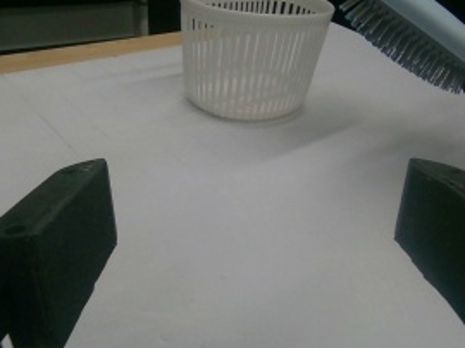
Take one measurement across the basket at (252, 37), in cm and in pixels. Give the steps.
Actual span ≈ 12.2 cm
Edge pixels: (183, 59), (317, 59)
Apparent span = 317 - 183 = 134 px
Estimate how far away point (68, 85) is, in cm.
36.4
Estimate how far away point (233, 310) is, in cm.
19.4
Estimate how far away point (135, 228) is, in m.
0.23
